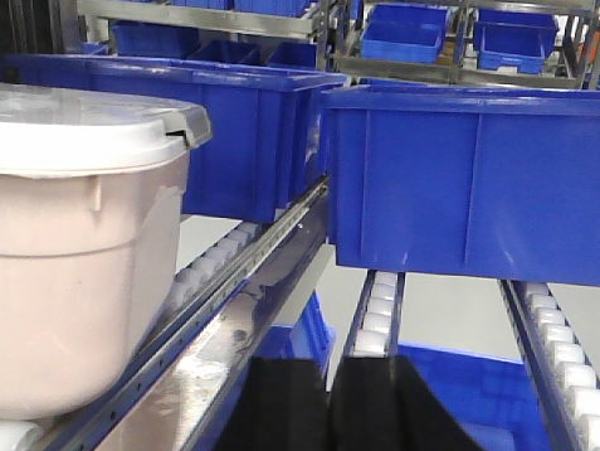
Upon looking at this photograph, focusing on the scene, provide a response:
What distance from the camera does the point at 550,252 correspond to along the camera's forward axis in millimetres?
586

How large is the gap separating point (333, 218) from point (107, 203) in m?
0.350

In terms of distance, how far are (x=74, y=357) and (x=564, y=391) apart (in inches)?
12.74

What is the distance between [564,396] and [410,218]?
227mm

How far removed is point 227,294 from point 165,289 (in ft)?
0.603

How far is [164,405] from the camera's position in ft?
1.040

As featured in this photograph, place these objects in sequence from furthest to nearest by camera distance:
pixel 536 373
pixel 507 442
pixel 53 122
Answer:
1. pixel 507 442
2. pixel 536 373
3. pixel 53 122

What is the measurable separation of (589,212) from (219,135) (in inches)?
15.91

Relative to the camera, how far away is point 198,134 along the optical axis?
0.363m

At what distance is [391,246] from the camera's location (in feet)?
2.013

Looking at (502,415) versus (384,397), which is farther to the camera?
(502,415)

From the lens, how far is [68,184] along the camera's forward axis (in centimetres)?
27.9

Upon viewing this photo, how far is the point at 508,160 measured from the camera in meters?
0.565

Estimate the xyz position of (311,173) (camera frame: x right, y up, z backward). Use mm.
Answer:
(16, 74, -876)

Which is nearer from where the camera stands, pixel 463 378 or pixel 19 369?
pixel 19 369

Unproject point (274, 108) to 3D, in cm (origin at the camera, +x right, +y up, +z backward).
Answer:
(-2.8, 13.1, -70.1)

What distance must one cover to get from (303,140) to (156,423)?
552 mm

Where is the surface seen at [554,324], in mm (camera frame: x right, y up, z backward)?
(216, -84, -522)

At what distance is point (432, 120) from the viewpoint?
22.20 inches

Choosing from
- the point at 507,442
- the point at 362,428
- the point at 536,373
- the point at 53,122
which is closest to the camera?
the point at 362,428

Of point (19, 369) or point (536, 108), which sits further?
point (536, 108)

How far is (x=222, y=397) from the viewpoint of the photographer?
1.092 ft

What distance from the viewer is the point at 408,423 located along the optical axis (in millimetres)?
92
